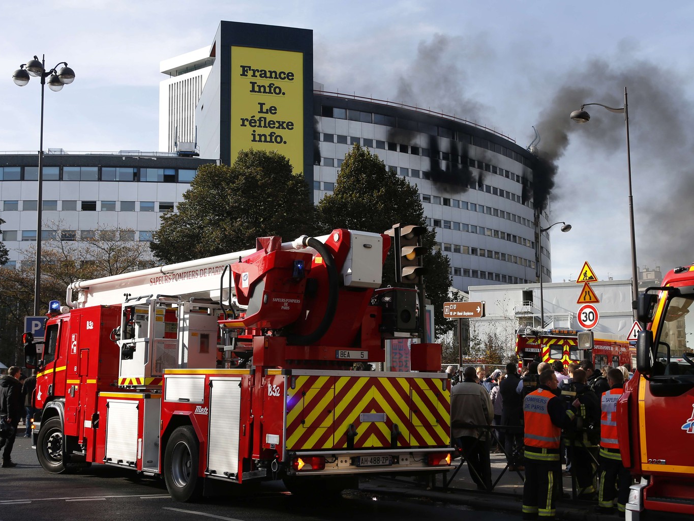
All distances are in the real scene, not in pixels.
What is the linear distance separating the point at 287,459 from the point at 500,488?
172 inches

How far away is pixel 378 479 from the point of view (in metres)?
12.9

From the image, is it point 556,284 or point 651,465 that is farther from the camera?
point 556,284

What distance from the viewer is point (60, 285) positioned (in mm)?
41478

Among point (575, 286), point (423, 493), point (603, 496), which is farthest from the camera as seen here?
point (575, 286)

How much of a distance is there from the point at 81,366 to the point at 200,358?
2669mm

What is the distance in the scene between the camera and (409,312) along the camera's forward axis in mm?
10313

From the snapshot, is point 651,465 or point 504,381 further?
point 504,381

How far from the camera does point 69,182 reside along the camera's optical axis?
65518 millimetres

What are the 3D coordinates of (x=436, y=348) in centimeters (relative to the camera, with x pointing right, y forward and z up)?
(119, 1037, -116)

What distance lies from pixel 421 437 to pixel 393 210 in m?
29.9

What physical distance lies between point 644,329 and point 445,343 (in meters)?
43.1

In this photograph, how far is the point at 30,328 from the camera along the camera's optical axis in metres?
21.3

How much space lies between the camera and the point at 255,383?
9330 mm

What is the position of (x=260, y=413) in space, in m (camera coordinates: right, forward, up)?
(-1.02, 9.20, -1.79)

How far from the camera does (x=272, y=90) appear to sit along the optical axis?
62.6 m

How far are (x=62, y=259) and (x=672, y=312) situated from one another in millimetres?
42811

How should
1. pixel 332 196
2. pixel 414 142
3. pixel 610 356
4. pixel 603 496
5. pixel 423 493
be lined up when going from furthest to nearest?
pixel 414 142
pixel 332 196
pixel 610 356
pixel 423 493
pixel 603 496

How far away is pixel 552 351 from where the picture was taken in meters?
26.6

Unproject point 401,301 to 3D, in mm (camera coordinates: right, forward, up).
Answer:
(713, 10268, -536)

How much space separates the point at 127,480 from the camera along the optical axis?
1317 cm

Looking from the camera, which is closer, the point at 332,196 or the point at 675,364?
the point at 675,364

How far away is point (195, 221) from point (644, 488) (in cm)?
3338
